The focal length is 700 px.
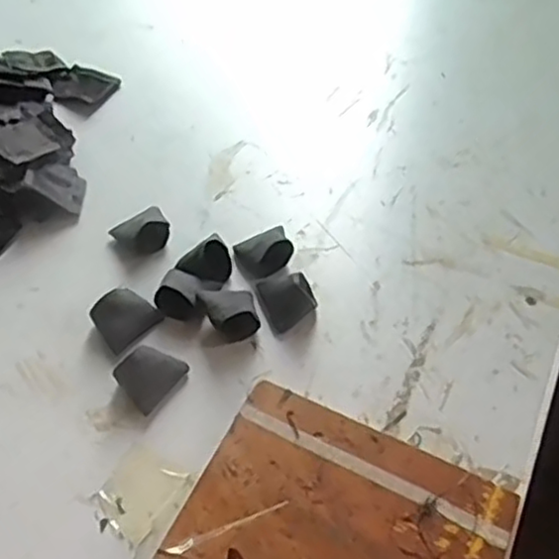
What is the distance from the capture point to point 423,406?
1.516 ft

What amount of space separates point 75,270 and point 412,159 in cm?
29.5

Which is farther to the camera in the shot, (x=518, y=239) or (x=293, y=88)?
(x=293, y=88)

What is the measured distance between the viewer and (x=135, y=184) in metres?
0.584

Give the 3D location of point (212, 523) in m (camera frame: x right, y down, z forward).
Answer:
(-0.039, 0.141, 0.405)

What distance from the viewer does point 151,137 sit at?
0.619 metres

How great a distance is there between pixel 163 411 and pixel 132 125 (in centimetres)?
28.5

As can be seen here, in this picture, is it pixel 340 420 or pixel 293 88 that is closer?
pixel 340 420

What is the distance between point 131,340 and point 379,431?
18.0 centimetres

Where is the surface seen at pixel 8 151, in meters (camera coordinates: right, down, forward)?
(-0.217, -0.103, 0.560)

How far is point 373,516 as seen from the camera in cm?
40.8

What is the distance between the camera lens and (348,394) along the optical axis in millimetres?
470

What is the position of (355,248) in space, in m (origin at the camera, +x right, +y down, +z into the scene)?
(0.059, -0.024, 0.544)

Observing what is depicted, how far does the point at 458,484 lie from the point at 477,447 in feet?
0.128

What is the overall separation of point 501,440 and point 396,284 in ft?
0.448

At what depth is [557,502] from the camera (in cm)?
108.6

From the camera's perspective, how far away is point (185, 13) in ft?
2.357

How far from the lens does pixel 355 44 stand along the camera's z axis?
0.682 meters

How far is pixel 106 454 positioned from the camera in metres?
0.443

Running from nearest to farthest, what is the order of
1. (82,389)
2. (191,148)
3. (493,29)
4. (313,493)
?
(313,493), (82,389), (191,148), (493,29)

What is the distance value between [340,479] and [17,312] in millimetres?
265

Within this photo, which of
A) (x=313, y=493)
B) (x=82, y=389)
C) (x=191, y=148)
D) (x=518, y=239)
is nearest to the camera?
(x=313, y=493)

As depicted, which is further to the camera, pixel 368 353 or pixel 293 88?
pixel 293 88
